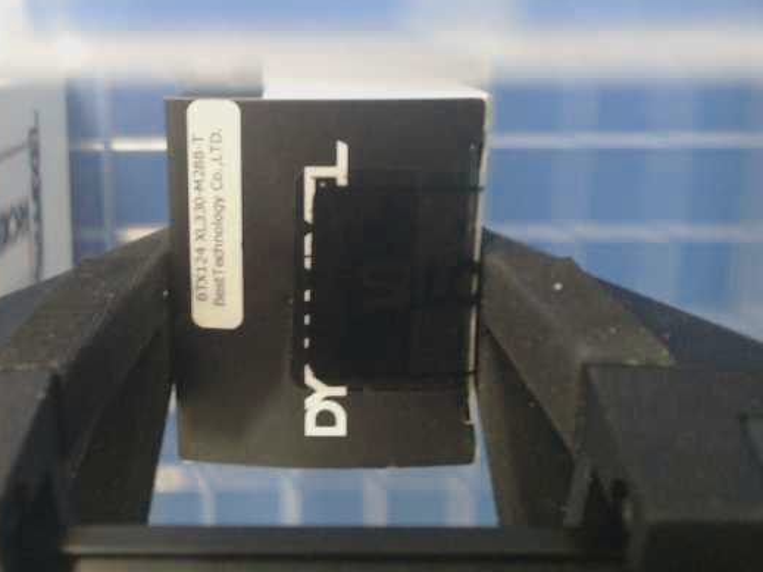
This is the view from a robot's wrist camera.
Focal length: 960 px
### Longest visible extent of the white label strip? A rough figure will do.
34 millimeters

